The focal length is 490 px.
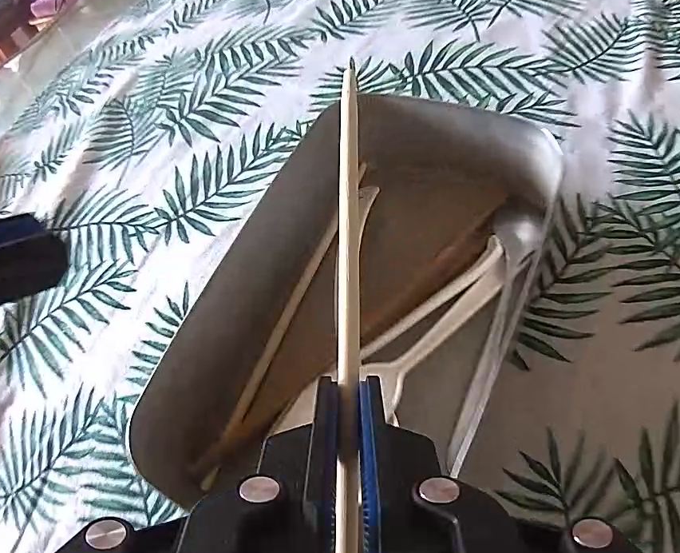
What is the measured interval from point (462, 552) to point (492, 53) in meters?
0.338

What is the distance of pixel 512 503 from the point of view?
17.8 cm

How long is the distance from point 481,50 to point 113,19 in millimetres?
507

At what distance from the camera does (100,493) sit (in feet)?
0.725

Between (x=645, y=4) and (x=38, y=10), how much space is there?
162.5 centimetres

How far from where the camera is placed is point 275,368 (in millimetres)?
235

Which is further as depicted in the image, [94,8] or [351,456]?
[94,8]

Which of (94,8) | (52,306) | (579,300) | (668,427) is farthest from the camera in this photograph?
(94,8)

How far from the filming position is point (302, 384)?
228mm

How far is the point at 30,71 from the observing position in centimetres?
55.6

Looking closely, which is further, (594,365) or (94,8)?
(94,8)

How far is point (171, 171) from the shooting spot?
1.099 ft

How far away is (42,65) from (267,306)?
58.3cm

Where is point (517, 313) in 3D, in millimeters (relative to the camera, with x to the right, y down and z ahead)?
(80, 17, 212)

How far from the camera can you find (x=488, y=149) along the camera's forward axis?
23.0 centimetres

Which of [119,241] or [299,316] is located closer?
[299,316]

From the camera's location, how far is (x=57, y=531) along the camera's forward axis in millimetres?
213

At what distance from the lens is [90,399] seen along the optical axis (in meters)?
0.252

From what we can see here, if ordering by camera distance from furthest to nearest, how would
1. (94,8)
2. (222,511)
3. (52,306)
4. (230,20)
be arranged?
1. (94,8)
2. (230,20)
3. (52,306)
4. (222,511)

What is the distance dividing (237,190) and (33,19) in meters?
1.551

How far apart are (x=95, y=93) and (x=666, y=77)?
516mm

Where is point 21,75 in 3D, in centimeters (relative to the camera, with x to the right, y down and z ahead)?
(-46.7, -29.1, 56.4)

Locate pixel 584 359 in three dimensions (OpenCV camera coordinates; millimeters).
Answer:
(110, 37, 200)
